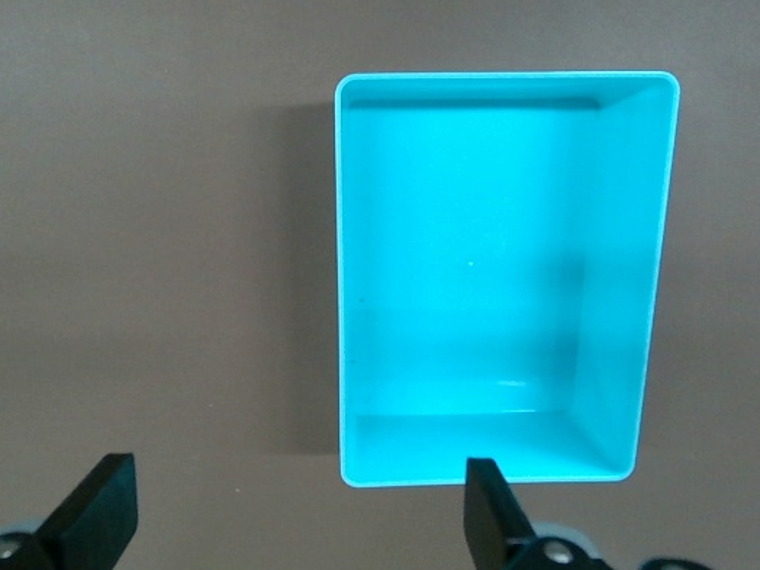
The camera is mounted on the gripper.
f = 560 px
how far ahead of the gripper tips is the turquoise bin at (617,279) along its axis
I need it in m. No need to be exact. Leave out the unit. 0.30
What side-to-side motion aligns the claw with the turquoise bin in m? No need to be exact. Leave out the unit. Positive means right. 0.24
